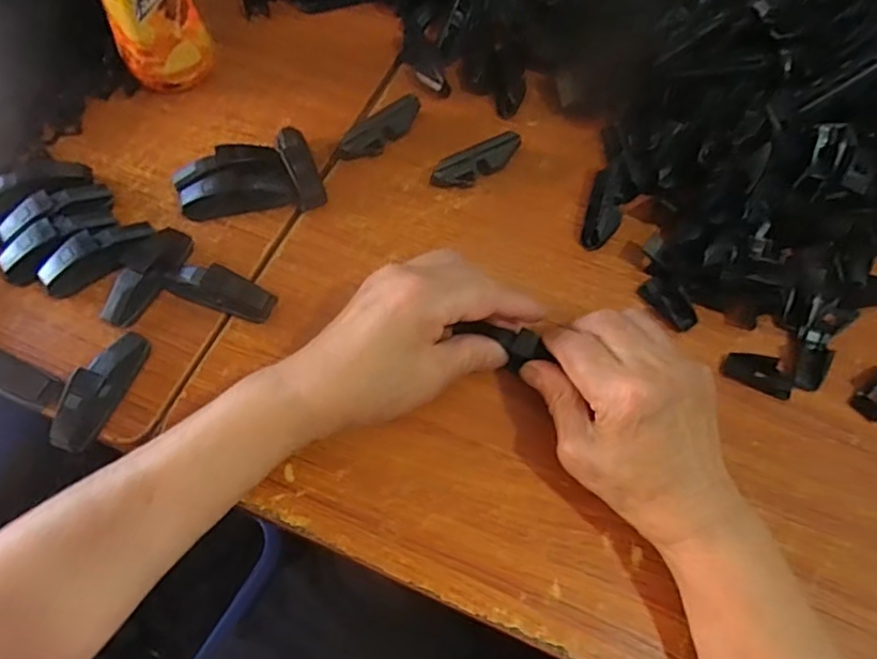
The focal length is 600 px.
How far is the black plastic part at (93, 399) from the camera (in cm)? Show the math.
Endpoints: (134, 332), (56, 447)
Actual span ≈ 8.0 cm
Span in the image = √((134 - 56)² + (447 - 332)²) = 139 px
Distance = focal length · actual span / span in the image = 600 · 8.0 / 139 = 34.5 cm
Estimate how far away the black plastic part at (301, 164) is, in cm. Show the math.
Endpoints: (285, 126), (315, 208)
Actual span ≈ 6.1 cm
Span in the image = √((315 - 285)² + (208 - 126)²) = 87 px
Distance = focal length · actual span / span in the image = 600 · 6.1 / 87 = 42.1 cm
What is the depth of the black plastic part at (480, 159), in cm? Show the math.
Endpoints: (430, 183), (521, 142)
Actual span ≈ 7.2 cm
Span in the image = √((521 - 430)² + (183 - 142)²) = 100 px
Distance = focal length · actual span / span in the image = 600 · 7.2 / 100 = 43.2 cm
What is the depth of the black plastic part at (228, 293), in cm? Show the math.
Endpoints: (169, 274), (272, 310)
Actual span ≈ 6.8 cm
Span in the image = √((272 - 169)² + (310 - 274)²) = 109 px
Distance = focal length · actual span / span in the image = 600 · 6.8 / 109 = 37.4 cm
